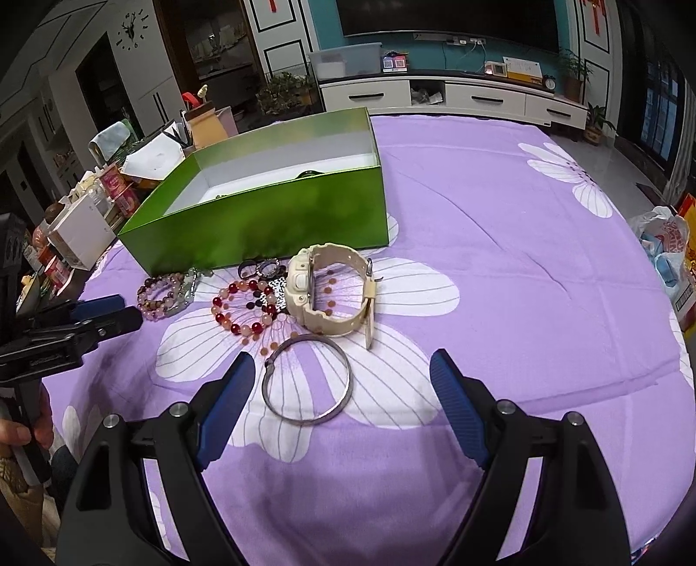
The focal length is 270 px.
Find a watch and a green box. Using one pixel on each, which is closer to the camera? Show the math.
Watch: at (303, 288), depth ≈ 16.1 cm
Green box: at (272, 213), depth ≈ 19.5 cm
Comparison: 16.1 < 19.5
Closer: watch
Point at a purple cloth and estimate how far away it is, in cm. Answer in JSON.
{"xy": [511, 264], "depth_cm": 18.6}
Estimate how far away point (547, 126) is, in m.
1.26
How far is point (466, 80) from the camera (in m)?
1.22
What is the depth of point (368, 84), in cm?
139.0
